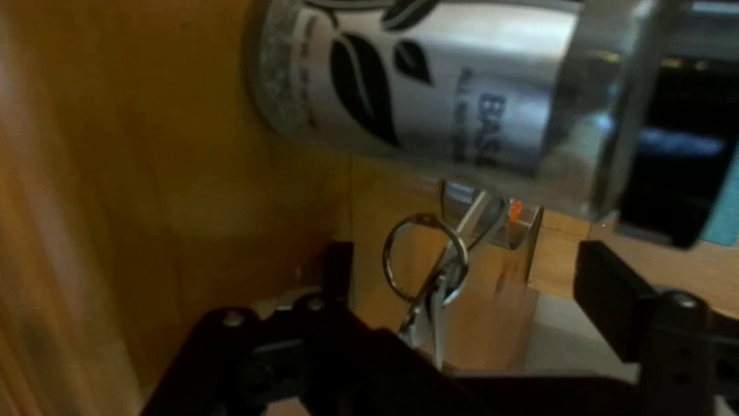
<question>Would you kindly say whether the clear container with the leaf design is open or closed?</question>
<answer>It appears to be closed, with its cap on.</answer>
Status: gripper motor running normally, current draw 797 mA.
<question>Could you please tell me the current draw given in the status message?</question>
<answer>The current draw is 797 mA.</answer>
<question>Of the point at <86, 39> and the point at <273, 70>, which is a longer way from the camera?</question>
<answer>point at <273, 70></answer>
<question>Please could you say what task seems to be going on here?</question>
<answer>Picking up or placing a spice jar</answer>
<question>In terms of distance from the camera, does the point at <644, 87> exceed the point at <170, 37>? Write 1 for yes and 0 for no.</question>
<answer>0</answer>
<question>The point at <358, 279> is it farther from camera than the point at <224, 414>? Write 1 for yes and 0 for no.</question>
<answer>1</answer>
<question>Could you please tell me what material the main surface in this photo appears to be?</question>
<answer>It appears to be a warm brown wooden surface.</answer>
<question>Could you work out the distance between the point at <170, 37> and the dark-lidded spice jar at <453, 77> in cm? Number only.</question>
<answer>5.4</answer>
